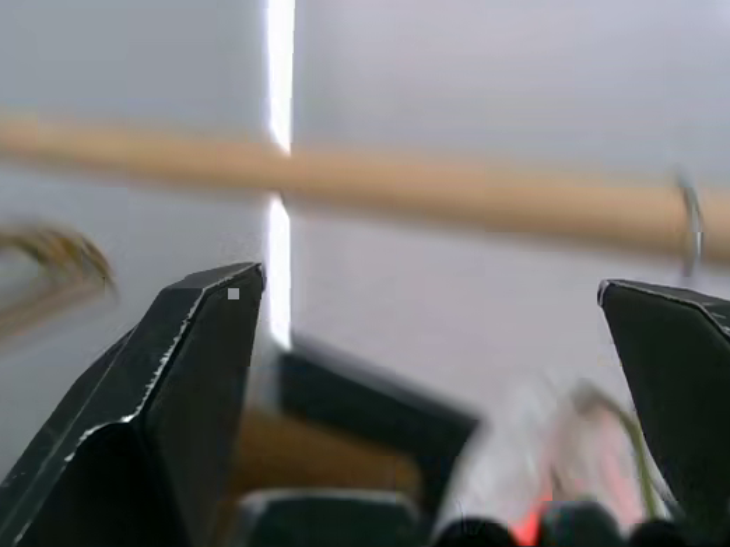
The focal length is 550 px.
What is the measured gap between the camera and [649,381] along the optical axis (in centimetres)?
8.8

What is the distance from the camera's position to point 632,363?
94mm

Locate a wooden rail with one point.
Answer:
[508,197]

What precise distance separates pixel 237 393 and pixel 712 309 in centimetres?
7.1

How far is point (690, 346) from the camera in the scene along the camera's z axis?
77 mm

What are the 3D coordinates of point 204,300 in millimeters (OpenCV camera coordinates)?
(-22, 4, 78)

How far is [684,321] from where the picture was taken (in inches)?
3.08

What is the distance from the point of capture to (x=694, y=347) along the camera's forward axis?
7.5 cm

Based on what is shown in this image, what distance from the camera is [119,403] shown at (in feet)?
0.205

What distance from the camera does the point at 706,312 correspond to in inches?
2.92

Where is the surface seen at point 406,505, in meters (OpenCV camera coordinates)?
(0.004, 0.023, 0.054)

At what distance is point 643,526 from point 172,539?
5.4cm

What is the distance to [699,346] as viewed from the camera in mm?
74
